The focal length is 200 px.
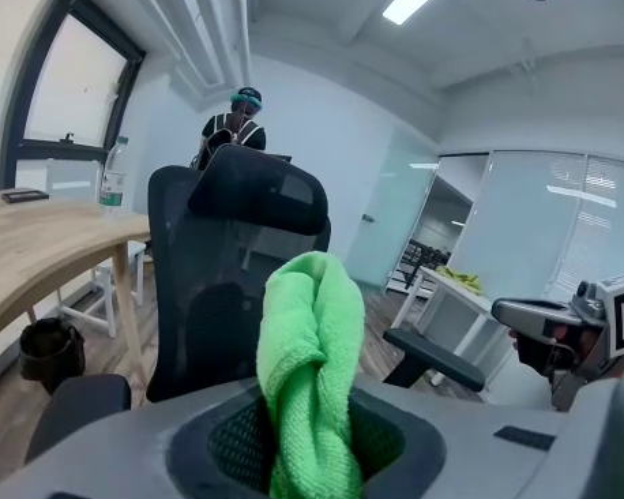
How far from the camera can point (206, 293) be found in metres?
0.404

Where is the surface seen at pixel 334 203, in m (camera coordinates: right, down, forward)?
(0.296, -0.605, 2.693)

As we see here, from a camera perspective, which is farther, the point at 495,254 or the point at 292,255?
the point at 495,254

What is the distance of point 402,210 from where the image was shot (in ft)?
9.660

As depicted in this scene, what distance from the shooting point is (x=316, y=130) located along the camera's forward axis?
7.889 ft

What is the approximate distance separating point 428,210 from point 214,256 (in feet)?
11.488

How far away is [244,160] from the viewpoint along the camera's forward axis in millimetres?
432

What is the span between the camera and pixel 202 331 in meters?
0.386

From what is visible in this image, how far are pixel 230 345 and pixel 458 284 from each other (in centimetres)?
189.5

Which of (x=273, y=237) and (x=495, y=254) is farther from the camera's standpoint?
(x=495, y=254)

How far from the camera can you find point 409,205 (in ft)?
9.667

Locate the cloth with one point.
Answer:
(311, 408)

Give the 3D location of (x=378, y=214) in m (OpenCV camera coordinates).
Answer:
(0.941, -0.506, 2.873)

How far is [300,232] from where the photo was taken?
0.567m

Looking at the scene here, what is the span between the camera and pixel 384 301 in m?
2.815

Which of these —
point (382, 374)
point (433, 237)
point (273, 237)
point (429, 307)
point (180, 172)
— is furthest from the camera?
point (433, 237)

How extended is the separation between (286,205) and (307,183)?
0.264 feet

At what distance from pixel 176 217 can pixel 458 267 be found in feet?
8.641
